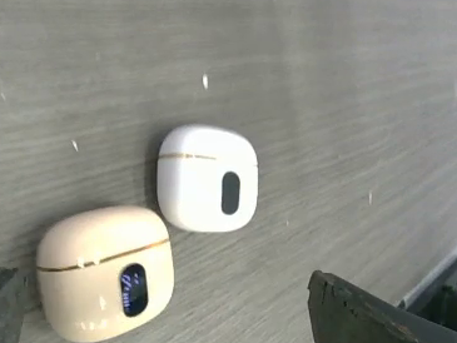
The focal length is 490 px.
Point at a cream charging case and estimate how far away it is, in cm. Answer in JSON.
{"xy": [105, 266], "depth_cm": 16.0}
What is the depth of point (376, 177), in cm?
36.4
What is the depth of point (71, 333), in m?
0.159
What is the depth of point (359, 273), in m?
0.346
